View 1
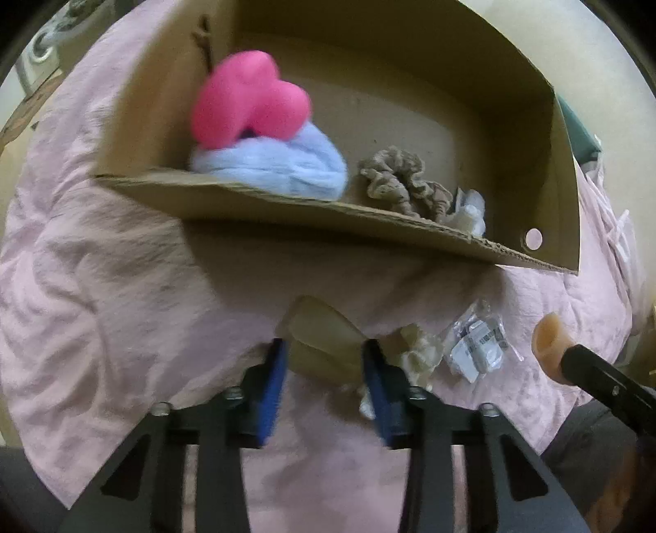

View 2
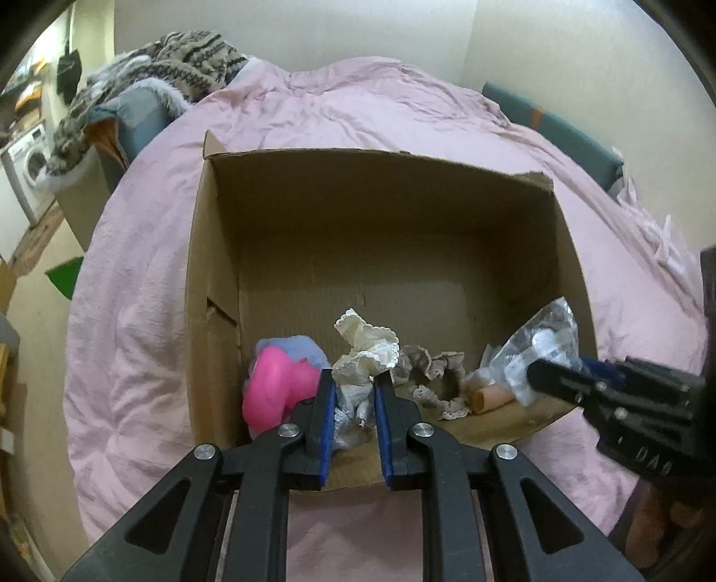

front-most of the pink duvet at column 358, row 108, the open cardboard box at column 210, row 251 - The open cardboard box.
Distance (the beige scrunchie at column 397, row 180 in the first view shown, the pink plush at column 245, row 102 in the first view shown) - 11.9 centimetres.
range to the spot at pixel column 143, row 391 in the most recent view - 18.7 centimetres.
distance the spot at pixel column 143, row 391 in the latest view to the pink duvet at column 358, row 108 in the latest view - 98.9 centimetres.
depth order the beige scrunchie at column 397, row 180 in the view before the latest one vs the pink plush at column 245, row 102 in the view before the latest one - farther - The beige scrunchie.
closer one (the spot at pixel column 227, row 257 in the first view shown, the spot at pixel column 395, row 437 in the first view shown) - The spot at pixel column 395, row 437 in the first view shown.
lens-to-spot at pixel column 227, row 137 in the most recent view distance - 44.8 centimetres.
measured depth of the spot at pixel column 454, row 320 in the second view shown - 24.8 centimetres.
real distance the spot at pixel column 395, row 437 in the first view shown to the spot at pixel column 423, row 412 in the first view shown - 1.2 centimetres.
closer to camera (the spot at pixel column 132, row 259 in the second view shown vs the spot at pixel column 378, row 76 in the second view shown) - The spot at pixel column 132, row 259 in the second view shown.
